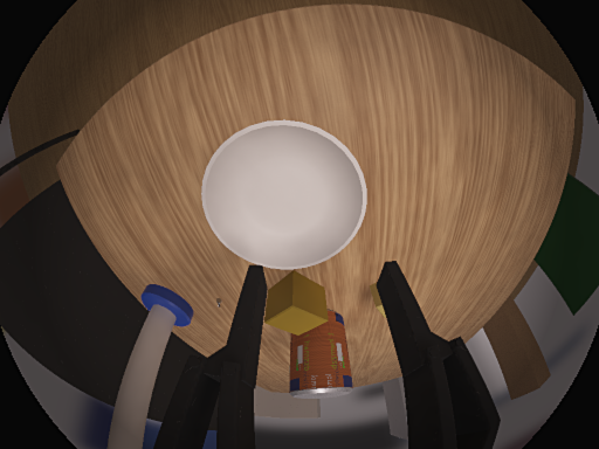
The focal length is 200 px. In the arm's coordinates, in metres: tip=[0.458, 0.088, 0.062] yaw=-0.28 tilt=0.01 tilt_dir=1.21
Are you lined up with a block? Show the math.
Block: pixel (296, 304)
Going straight down, the gripper lands at: (317, 221)
Offset right in the picture ≈ -0.018 m
Offset up in the picture ≈ -0.063 m
Picture right, in the arm's axes = (cos(yaw), sin(yaw)) = (cos(-0.28), sin(-0.28)) = (0.961, -0.276)
Picture up, in the arm's axes = (-sin(yaw), cos(yaw)) = (0.276, 0.961)
Move = offset right * picture right + offset up * picture up = -0.018 * (0.961, -0.276) + (-0.063) * (0.276, 0.961) = (-0.035, -0.056) m
Goal = tip + move = (0.458, 0.088) + (-0.035, -0.056) = (0.423, 0.032) m
Distance to move = sqrt((-0.035)^2 + (-0.056)^2) = 0.066 m
Lined up (within 0.02 m)? 0.066 >= 0.02, so no
